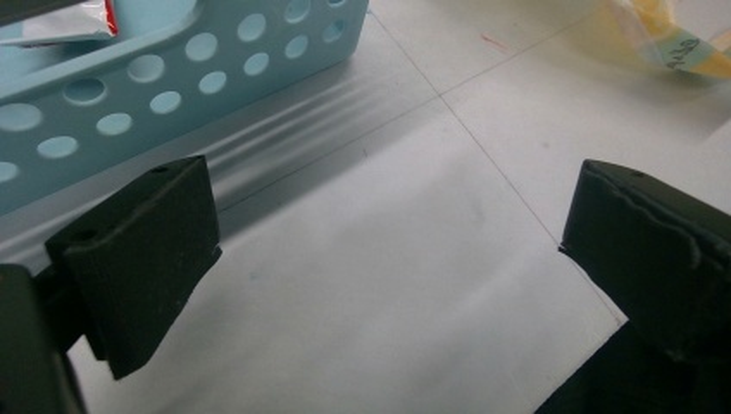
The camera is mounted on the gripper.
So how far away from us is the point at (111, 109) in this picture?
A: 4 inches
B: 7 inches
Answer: A
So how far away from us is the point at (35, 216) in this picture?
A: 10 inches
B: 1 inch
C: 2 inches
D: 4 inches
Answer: D
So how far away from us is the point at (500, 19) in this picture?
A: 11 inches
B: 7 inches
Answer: B
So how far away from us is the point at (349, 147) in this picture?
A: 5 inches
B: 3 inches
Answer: A
